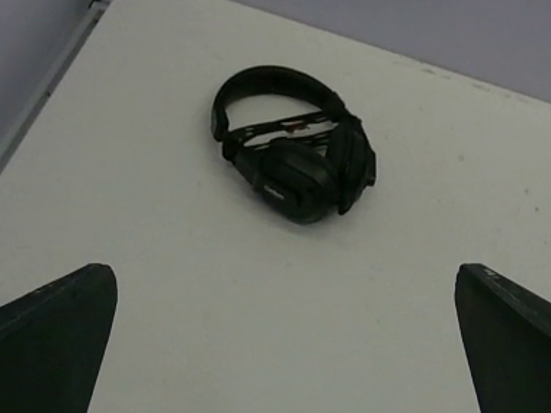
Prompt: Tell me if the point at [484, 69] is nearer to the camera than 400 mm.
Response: Nope.

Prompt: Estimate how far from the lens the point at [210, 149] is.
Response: 611 mm.

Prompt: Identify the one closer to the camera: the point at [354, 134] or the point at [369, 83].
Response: The point at [354, 134].

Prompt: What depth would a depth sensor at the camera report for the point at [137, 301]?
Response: 498 mm.

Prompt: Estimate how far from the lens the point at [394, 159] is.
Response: 658 mm.

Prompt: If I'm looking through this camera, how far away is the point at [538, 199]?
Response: 667 mm.

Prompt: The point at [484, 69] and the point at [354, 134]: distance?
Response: 309 mm.

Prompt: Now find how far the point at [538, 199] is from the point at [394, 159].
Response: 184 mm.

